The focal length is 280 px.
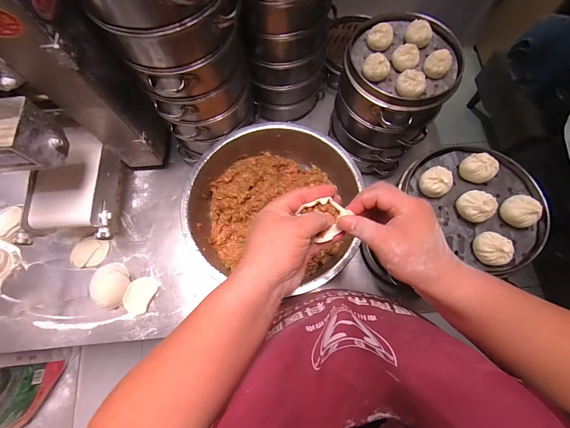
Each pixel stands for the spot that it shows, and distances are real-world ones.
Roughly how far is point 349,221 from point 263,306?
0.123 m

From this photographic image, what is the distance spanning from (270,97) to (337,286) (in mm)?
459

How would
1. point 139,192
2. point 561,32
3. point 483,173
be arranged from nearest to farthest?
point 483,173 < point 139,192 < point 561,32

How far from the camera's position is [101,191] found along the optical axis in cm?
57.8

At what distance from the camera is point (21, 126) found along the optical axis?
0.419 metres

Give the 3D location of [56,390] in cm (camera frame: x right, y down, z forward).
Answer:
(-102.4, 79.3, 126.4)

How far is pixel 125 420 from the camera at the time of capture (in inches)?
9.53

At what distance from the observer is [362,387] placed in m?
0.155

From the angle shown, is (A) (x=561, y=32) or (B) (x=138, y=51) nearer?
(B) (x=138, y=51)

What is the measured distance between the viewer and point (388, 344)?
0.880ft

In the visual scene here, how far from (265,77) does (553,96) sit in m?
1.437

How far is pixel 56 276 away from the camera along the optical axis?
0.627 m

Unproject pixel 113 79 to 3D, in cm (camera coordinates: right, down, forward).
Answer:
(-30.2, -23.6, 49.7)

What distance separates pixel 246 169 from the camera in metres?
0.622

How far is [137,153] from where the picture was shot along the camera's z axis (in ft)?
2.065

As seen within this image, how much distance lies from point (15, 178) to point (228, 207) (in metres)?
0.574

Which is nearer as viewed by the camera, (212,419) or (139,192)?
(212,419)

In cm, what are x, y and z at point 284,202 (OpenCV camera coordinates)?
(-0.1, -1.2, 30.4)

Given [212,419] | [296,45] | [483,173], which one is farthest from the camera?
[296,45]

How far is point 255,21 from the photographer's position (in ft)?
1.709

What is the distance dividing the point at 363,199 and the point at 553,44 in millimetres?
1628

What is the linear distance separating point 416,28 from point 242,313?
1.725 ft
